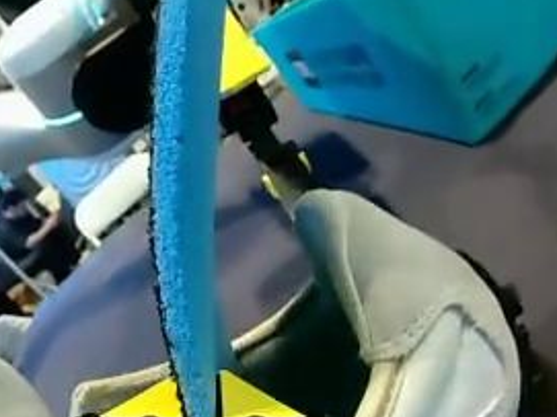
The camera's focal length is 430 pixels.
The range from the camera to point (504,278) is 19.3 centimetres.
In camera coordinates, point (48,120) has a depth of 37.4 centimetres.
The distance from point (527,245) to point (138,93) is 23.5 centimetres.
The extra depth of point (60,68) over point (471,91) is 5.4 centimetres.
